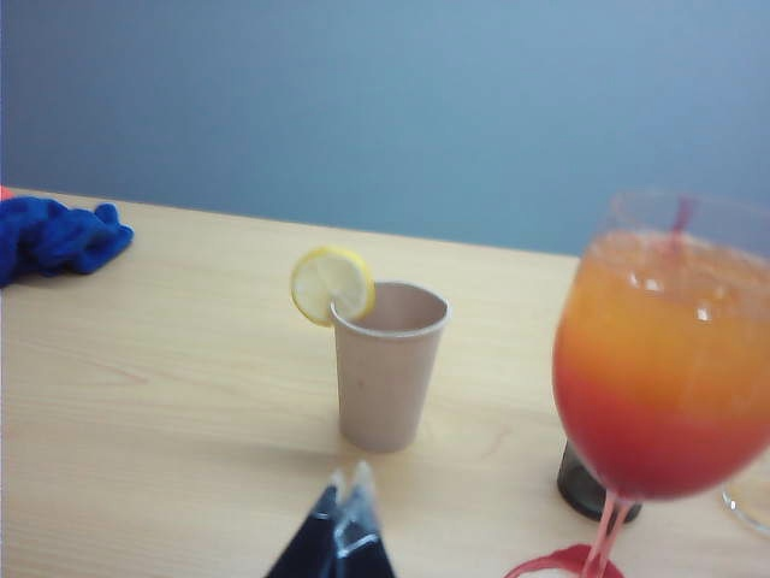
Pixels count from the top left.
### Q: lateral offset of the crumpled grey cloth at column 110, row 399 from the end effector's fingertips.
Not visible

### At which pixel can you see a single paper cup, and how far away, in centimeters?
column 385, row 367, 31.4 centimetres

